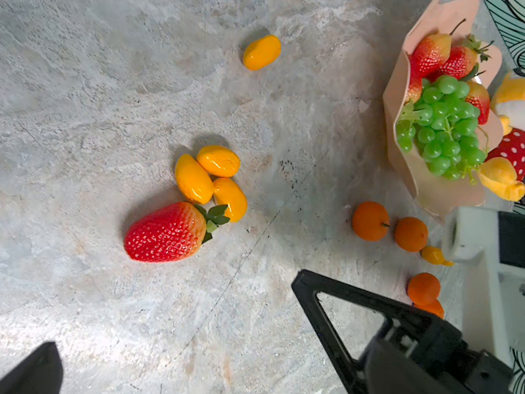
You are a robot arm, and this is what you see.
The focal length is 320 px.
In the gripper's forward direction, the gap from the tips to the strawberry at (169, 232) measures 0.12 m.
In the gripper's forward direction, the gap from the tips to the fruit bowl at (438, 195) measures 0.29 m.
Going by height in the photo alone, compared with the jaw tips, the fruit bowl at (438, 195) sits higher.
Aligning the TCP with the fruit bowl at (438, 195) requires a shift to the right.
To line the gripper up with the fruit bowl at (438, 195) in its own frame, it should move 0.29 m to the right and 0.12 m down.
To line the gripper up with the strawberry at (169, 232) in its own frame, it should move 0.03 m to the left and 0.05 m down.
